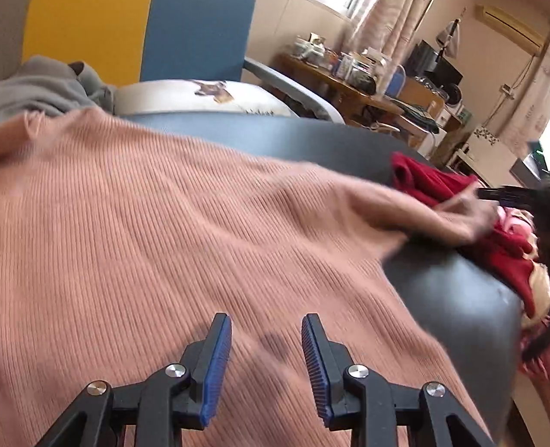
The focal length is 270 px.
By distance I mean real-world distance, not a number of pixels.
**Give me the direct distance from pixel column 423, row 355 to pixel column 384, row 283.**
6.9 centimeters

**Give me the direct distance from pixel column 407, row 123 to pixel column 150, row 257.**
158.7 centimeters

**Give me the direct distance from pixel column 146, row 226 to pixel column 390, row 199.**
22.5 centimeters

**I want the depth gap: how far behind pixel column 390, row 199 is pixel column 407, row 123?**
108.6 centimeters

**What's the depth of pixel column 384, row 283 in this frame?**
20.3 centimeters

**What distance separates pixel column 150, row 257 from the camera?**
14.8 centimeters

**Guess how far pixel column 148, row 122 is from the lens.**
29.9 centimeters

